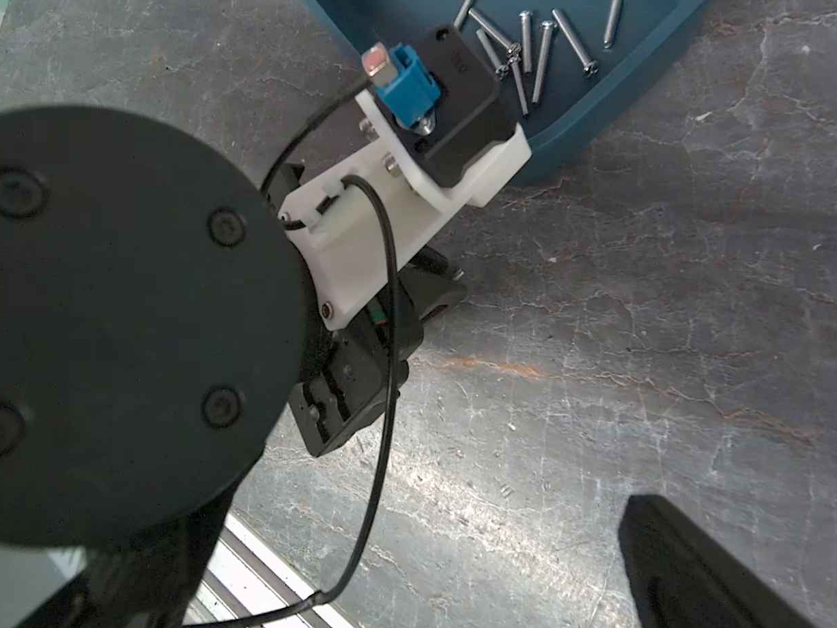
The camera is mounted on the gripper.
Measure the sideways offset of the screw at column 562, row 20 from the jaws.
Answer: 82 mm right
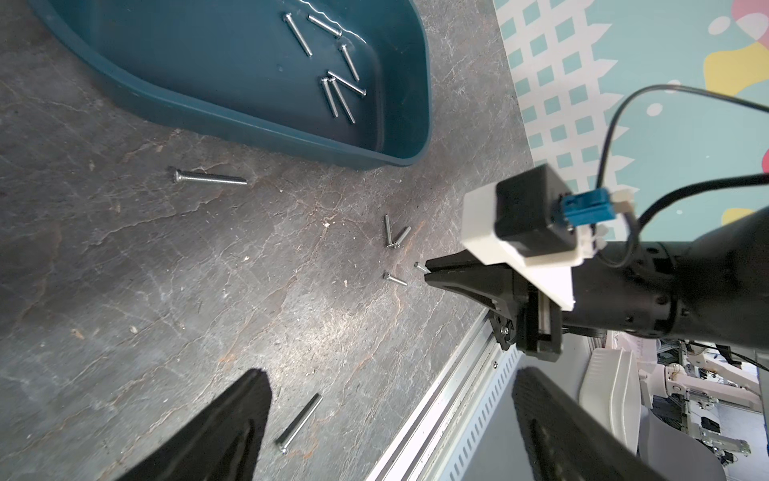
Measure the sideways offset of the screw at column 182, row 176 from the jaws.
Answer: 132 mm left
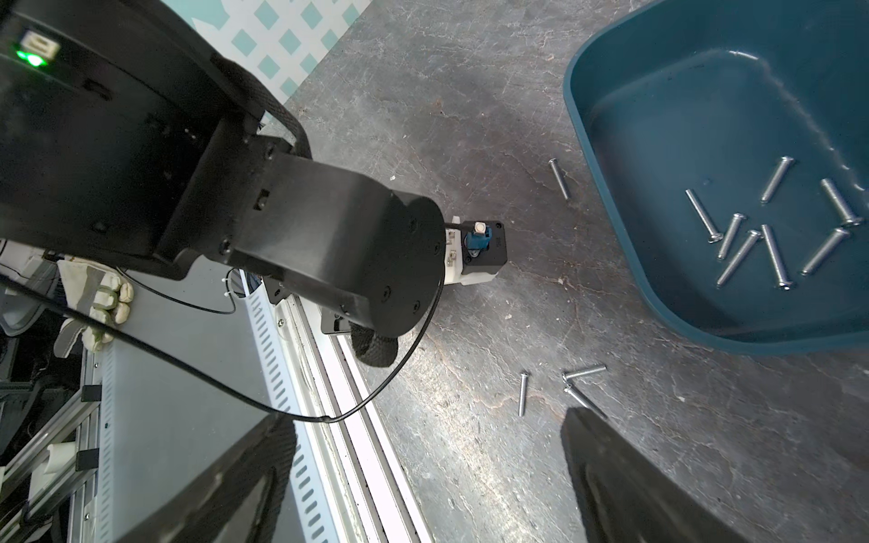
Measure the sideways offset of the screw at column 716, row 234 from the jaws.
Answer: 214 mm right
